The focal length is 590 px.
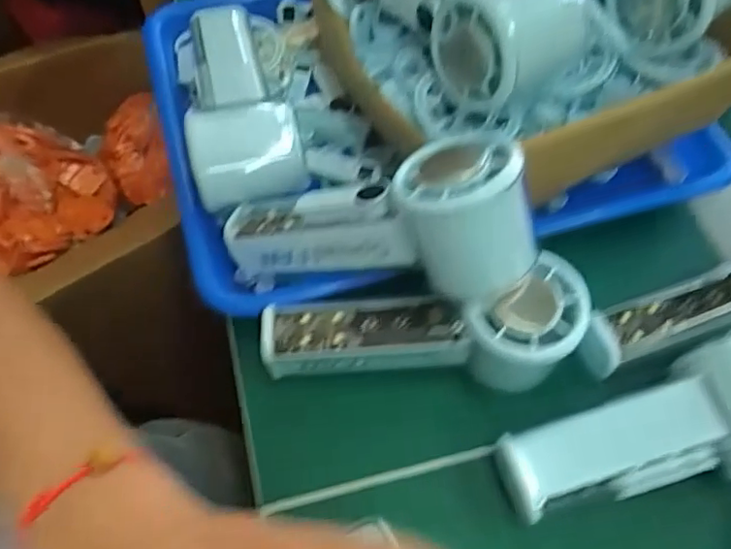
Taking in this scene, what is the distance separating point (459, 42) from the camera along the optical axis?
1.163 feet

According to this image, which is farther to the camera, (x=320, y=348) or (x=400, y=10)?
(x=400, y=10)

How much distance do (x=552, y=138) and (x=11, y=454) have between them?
11.04 inches

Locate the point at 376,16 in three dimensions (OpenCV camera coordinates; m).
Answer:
(0.007, -0.151, 0.348)

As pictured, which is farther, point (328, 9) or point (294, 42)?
point (294, 42)

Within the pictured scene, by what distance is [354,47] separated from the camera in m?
0.34

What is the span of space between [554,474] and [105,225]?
565mm

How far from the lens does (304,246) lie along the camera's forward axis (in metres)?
0.30

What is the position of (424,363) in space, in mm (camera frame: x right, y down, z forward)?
(30, 46, 305)

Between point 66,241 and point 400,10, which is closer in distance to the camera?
point 400,10

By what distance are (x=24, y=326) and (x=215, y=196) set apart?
115mm

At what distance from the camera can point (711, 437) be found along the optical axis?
26.9cm

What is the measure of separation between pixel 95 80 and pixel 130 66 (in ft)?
0.18

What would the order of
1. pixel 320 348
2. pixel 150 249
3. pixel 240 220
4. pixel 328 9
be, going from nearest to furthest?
1. pixel 320 348
2. pixel 240 220
3. pixel 328 9
4. pixel 150 249

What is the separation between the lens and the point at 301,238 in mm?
296

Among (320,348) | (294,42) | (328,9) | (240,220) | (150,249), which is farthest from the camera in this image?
(150,249)

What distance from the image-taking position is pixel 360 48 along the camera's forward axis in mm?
348

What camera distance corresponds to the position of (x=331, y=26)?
0.36 metres

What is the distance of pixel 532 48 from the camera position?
297 millimetres

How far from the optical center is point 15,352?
25.4 centimetres

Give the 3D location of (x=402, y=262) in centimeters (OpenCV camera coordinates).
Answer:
(1.8, -0.6, 28.7)

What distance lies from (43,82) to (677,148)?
757mm

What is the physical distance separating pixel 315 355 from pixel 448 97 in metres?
0.15
